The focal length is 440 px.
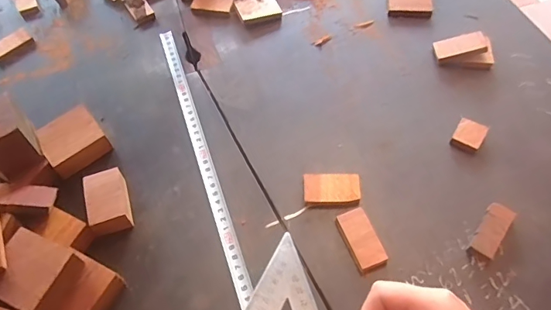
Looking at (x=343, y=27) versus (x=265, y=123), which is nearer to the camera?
(x=265, y=123)

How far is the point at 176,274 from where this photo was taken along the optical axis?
1.321 ft

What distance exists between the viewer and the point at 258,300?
1.107ft

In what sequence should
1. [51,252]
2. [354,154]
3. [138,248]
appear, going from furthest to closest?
[354,154] → [138,248] → [51,252]

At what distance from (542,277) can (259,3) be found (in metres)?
0.442

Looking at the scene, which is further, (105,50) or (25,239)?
(105,50)

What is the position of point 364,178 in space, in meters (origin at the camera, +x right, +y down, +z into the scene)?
(0.091, 0.024, 0.455)

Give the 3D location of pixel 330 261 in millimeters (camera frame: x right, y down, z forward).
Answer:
(50, 97, 407)

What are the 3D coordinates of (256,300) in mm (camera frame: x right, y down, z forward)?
(-15, 110, 336)

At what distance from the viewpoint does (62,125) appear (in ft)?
1.534

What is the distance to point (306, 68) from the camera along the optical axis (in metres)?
0.535

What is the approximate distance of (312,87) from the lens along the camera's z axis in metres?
0.520

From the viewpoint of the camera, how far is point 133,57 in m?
0.554

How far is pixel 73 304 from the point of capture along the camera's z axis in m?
0.367

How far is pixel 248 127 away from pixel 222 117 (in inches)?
1.33

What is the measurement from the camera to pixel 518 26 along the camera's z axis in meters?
0.549

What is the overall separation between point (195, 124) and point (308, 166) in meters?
0.137

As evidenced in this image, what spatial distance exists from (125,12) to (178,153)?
254mm

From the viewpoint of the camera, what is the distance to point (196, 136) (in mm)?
487

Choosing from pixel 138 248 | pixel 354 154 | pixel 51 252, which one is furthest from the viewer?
pixel 354 154

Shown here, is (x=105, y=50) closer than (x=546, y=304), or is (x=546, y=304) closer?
(x=546, y=304)

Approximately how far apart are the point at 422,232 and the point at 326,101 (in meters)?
0.178

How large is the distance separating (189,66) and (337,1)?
0.723 feet
